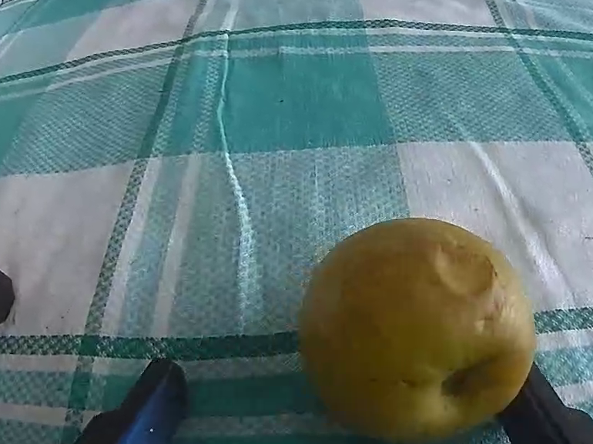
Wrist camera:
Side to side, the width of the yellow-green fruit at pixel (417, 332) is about 4.6 centimeters.
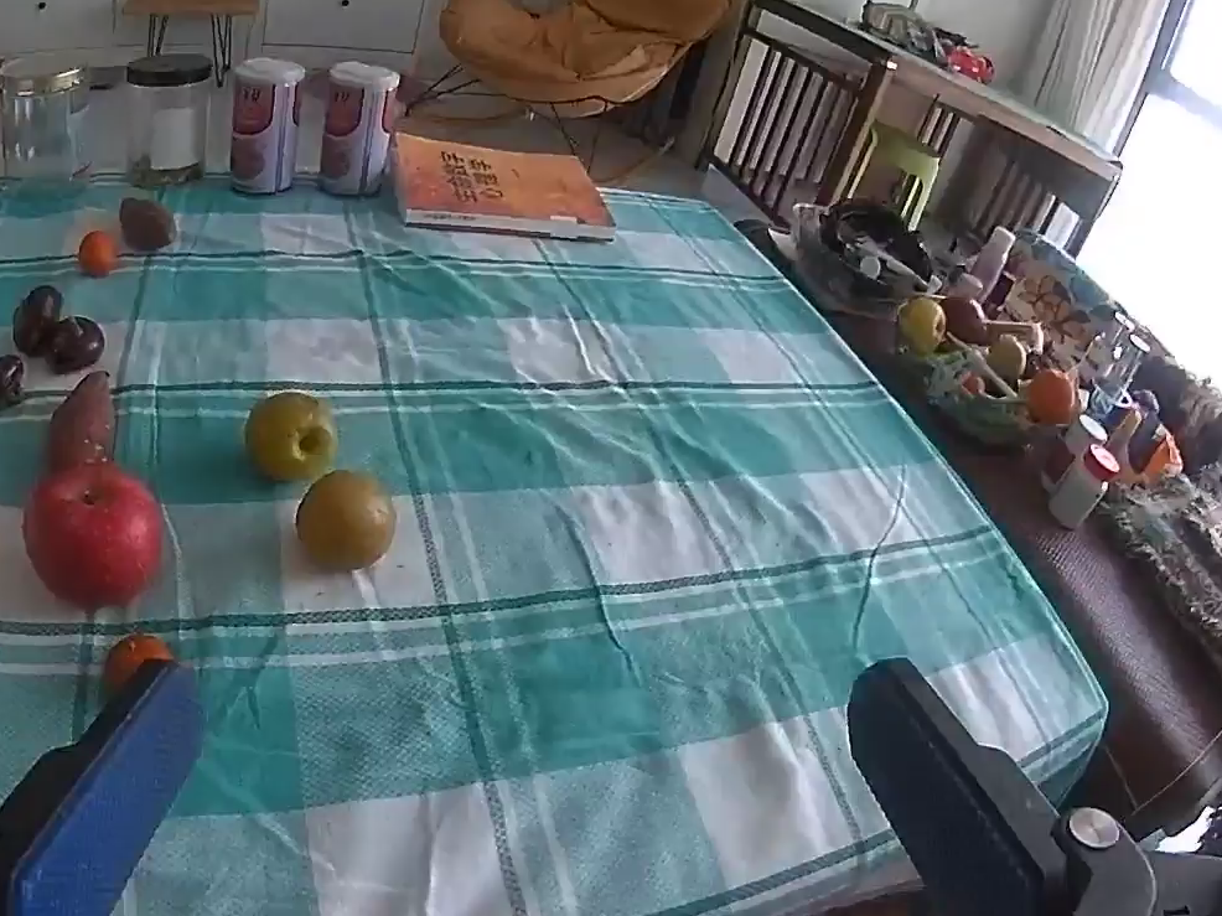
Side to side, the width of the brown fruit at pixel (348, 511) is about 4.5 centimeters.
